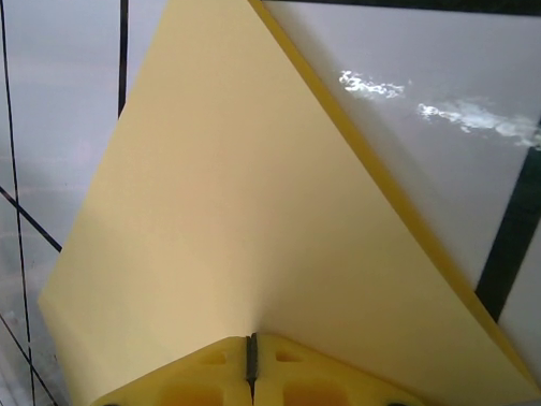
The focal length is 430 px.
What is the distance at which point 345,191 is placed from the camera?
7.2cm

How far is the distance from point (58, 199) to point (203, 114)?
0.099 metres

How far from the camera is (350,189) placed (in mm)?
72

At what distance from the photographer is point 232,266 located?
0.314 ft

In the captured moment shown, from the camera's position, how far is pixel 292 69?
74mm

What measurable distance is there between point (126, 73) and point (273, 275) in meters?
0.068

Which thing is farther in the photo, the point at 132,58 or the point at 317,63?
the point at 132,58

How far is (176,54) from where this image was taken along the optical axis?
95mm

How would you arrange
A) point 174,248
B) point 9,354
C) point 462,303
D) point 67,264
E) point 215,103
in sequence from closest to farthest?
point 462,303
point 215,103
point 174,248
point 67,264
point 9,354

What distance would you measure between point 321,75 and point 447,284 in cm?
3.8

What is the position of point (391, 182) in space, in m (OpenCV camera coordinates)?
(0.019, -0.003, 0.067)

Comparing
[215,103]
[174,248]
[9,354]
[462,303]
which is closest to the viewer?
[462,303]

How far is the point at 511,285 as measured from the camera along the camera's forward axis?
5.8 centimetres

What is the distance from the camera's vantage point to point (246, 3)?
7.7cm

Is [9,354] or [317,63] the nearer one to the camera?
[317,63]

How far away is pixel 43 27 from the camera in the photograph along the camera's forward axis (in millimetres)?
143

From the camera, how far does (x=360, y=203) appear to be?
71 mm

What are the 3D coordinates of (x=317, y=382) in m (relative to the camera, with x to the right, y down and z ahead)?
(0.008, 0.030, 0.071)

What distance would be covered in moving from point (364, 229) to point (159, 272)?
0.223ft

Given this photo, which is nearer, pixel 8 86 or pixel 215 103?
pixel 215 103

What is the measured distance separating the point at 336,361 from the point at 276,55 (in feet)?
0.186

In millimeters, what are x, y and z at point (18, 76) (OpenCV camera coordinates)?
(-104, -52, 168)

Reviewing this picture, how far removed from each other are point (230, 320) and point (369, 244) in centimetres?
4.4
